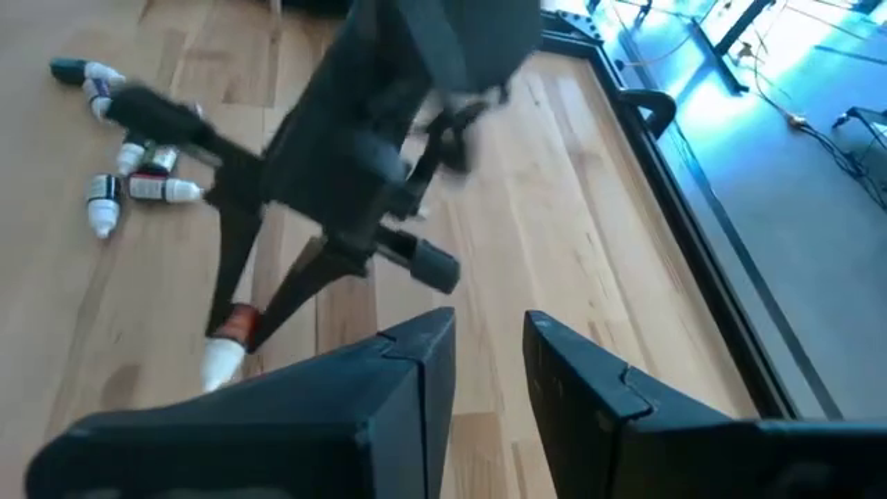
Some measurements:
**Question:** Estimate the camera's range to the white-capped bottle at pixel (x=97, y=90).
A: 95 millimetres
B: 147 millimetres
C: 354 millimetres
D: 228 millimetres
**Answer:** C

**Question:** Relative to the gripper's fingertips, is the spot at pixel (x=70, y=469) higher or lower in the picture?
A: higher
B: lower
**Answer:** B

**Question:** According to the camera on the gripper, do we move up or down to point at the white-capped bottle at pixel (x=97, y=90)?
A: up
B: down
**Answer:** A

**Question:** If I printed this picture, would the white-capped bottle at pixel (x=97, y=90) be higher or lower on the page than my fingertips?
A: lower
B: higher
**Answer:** B

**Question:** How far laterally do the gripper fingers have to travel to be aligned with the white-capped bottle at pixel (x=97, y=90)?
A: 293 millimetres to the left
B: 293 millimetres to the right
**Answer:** A

